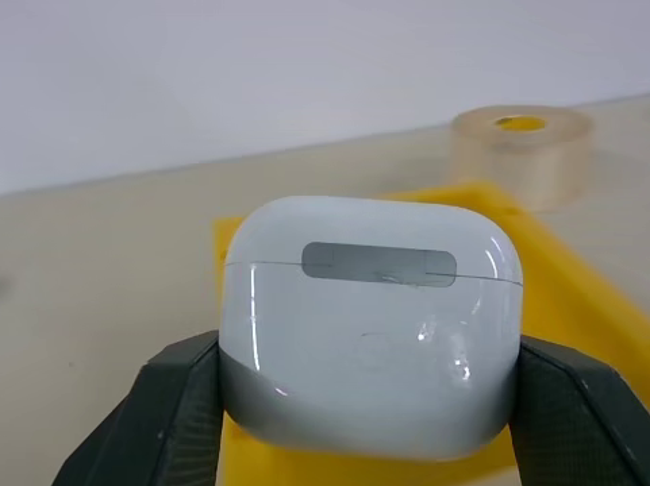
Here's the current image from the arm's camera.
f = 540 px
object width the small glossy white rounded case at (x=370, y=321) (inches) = 2
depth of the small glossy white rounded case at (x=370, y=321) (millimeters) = 88
